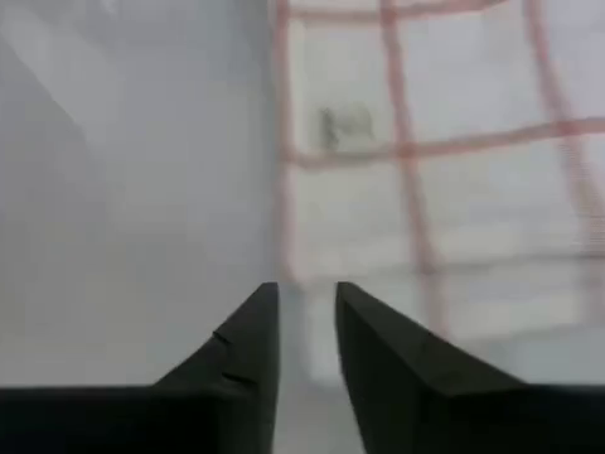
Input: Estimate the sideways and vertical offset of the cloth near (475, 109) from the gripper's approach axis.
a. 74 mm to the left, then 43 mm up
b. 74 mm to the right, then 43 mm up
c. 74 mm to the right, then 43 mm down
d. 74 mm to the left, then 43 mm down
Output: b.
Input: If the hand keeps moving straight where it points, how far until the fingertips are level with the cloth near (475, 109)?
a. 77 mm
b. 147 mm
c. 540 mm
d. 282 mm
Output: a.
